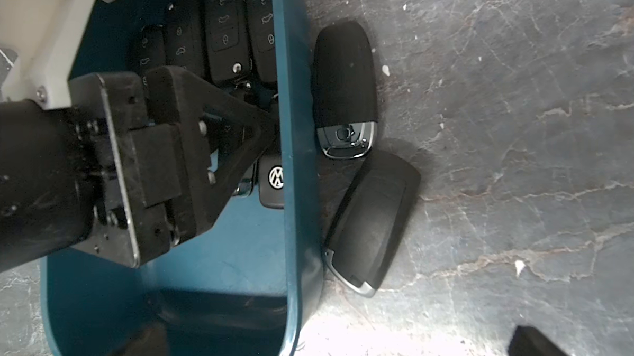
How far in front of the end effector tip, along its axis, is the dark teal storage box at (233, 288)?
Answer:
approximately 108 mm
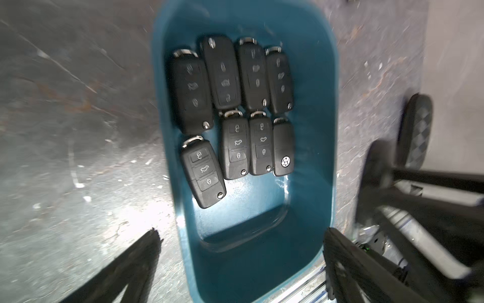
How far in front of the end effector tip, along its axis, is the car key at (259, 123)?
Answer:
approximately 115 mm
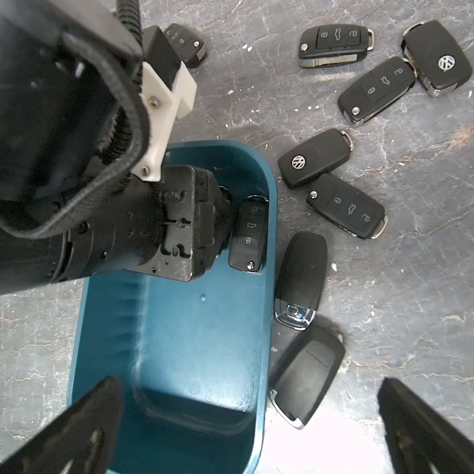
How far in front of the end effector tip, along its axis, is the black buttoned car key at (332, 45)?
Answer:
approximately 241 mm
